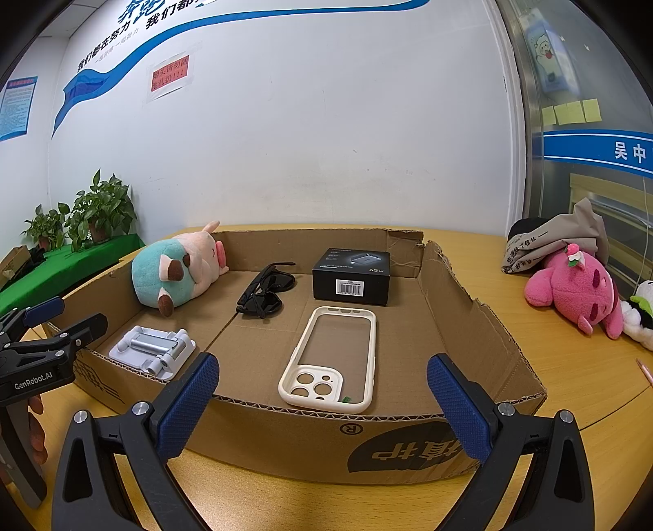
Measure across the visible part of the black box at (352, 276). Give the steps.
Real size ~ 10.1 cm
Opposite edges: (312, 273), (389, 279)
Size in the image = sqrt((389 - 312)**2 + (279 - 273)**2) = 77 px
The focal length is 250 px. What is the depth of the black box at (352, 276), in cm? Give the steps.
Depth = focal length * real size / size in the image = 250 * 10.1 / 77 = 32.8 cm
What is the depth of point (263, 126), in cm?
74.6
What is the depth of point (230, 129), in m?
0.761
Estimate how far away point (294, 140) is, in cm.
75.7
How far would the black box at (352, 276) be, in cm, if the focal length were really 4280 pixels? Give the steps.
Depth = focal length * real size / size in the image = 4280 * 10.1 / 77 = 561.4 cm
